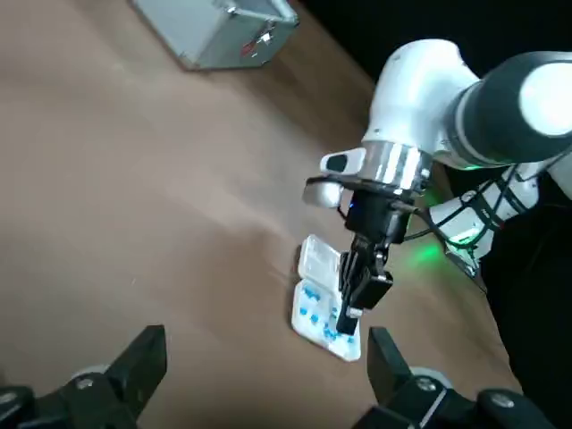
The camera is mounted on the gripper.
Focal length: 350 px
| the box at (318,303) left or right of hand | right |
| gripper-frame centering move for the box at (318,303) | right by 4cm, down by 9cm |
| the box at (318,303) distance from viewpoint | 45cm |
